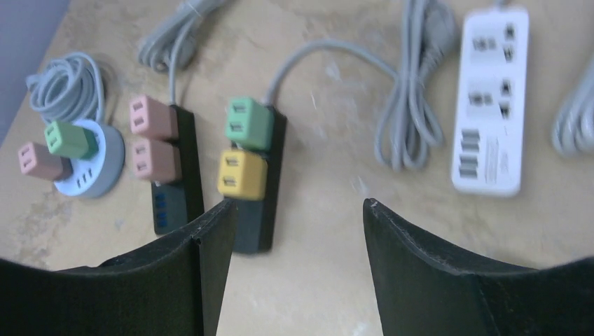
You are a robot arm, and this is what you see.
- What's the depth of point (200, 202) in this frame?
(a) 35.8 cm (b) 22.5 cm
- a
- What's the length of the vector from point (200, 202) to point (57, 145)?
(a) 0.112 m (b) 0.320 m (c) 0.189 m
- c
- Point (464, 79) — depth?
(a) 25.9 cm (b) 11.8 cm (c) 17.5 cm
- a
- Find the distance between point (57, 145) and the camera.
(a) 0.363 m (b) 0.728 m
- a
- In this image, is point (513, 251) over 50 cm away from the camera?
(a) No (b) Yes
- a
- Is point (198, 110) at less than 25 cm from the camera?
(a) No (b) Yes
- a
